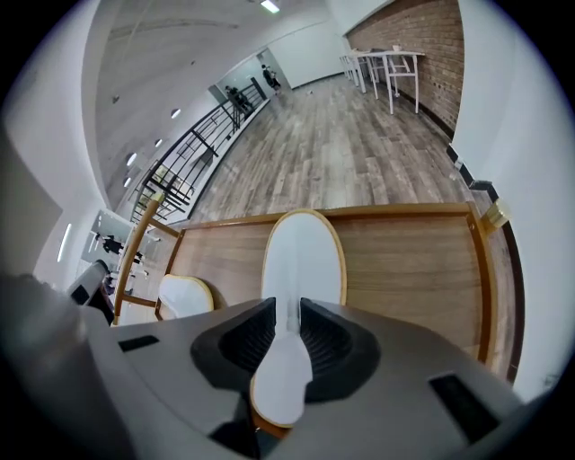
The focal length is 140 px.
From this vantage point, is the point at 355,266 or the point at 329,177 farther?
the point at 329,177

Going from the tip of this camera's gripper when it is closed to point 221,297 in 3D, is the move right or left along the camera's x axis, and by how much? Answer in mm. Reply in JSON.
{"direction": "left", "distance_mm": 104}

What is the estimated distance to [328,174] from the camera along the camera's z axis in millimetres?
1111

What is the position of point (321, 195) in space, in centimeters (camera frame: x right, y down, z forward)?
(27.7, -30.6, 105.1)

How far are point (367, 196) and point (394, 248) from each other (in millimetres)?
906

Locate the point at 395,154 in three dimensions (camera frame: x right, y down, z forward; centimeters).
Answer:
(92.5, -66.7, 87.4)

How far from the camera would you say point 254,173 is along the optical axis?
170.5 cm

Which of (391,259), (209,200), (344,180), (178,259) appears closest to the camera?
(391,259)

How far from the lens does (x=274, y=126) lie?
2332mm

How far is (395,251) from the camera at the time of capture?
0.410ft

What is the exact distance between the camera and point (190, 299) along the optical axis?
20.8cm

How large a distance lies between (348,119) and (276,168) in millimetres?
1191

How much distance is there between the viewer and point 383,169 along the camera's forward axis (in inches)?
34.69

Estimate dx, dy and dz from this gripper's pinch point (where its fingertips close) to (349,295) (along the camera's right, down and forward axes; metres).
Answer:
(0.073, 0.012, 0.023)

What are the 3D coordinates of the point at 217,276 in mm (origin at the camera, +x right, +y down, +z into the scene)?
(-128, 80, 231)

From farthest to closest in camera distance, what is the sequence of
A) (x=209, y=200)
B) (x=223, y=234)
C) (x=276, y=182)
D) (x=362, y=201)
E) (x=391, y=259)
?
1. (x=209, y=200)
2. (x=276, y=182)
3. (x=362, y=201)
4. (x=223, y=234)
5. (x=391, y=259)

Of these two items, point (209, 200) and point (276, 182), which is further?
point (209, 200)

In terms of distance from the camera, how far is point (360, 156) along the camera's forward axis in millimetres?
1034

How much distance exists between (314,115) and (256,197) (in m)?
1.810

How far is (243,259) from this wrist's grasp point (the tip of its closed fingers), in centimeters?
13.0

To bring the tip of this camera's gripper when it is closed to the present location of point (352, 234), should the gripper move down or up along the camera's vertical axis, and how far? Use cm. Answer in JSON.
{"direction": "up", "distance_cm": 5.1}

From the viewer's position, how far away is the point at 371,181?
0.892m

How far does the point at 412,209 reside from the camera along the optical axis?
0.404ft

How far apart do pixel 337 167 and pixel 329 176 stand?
0.410 feet

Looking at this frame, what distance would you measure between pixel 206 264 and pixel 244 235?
11.6cm

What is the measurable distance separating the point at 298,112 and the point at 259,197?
221.8cm
